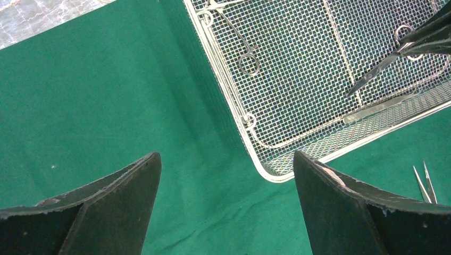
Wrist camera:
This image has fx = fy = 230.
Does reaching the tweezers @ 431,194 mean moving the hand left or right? right
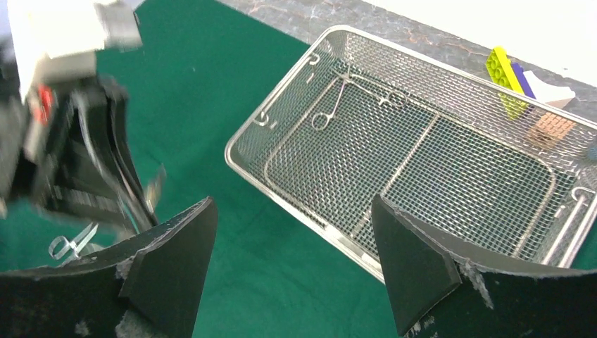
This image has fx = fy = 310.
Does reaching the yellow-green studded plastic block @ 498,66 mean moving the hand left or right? right
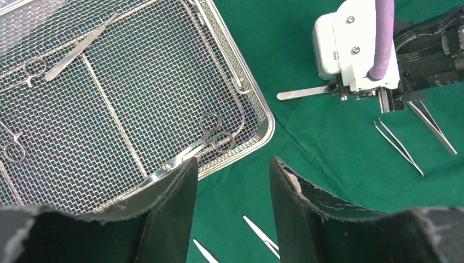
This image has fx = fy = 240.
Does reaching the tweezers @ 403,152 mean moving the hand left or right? right
